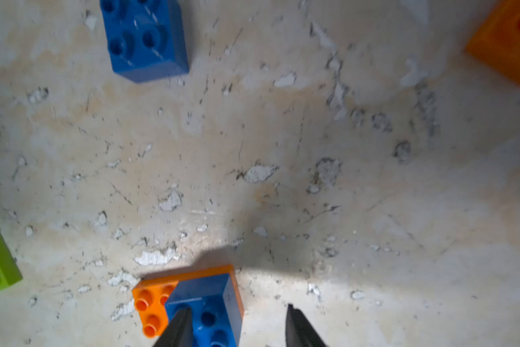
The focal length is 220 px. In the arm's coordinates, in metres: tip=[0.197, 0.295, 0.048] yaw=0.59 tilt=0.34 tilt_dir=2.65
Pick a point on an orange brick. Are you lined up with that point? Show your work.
Orange brick: pixel (152, 291)
Where the gripper would land: (239, 288)
Gap right in the image ≈ -0.052 m
Gap up in the image ≈ -0.010 m
Image right, in the arm's axes = (cos(yaw), sin(yaw)) = (cos(0.59), sin(0.59)) = (0.831, 0.556)
Image up, in the arm's axes = (-sin(yaw), cos(yaw)) = (-0.556, 0.831)
Move = gap right × image right + gap up × image up = -0.052 × (0.831, 0.556) + (-0.010) × (-0.556, 0.831) = (-0.038, -0.037) m
Goal = tip + move = (0.197, 0.295) + (-0.038, -0.037) = (0.159, 0.258) m
Distance to move = √((-0.038)² + (-0.037)²) = 0.053 m
Lined up (within 0.02 m)? 0.053 ≥ 0.02, so no
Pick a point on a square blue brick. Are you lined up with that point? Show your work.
Square blue brick: pixel (143, 24)
Where the gripper would land: (239, 288)
Gap right in the image ≈ -0.044 m
Gap up in the image ≈ 0.118 m
Image right, in the arm's axes = (cos(yaw), sin(yaw)) = (cos(0.59), sin(0.59)) = (0.831, 0.556)
Image up, in the arm's axes = (-sin(yaw), cos(yaw)) = (-0.556, 0.831)
Move = gap right × image right + gap up × image up = -0.044 × (0.831, 0.556) + 0.118 × (-0.556, 0.831) = (-0.102, 0.074) m
Goal = tip + move = (0.197, 0.295) + (-0.102, 0.074) = (0.095, 0.369) m
Distance to move = √((-0.102)² + 0.074²) = 0.126 m
Lined up (within 0.02 m)? 0.126 ≥ 0.02, so no
